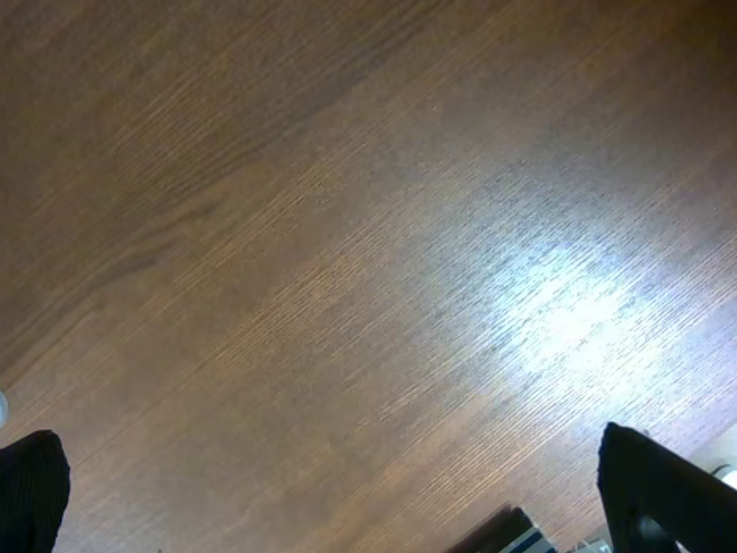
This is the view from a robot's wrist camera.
**Question:** Does the point at (733,365) appear closer to the camera than the point at (370,113) in this picture?
**Answer:** no

**Question:** Does the point at (95,268) appear closer to the camera than the point at (531,406) in this picture?
**Answer:** yes

**Question:** Does the point at (176,16) appear closer to the camera than the point at (187,506) in this picture?
**Answer:** yes

**Question:** Guess how far the point at (116,200) is from the lens. (in centimeters)
**Answer:** 30.6

**Question:** Please estimate how far the point at (116,200) lies from the point at (733,365). (in centimeters)
**Answer:** 45.5

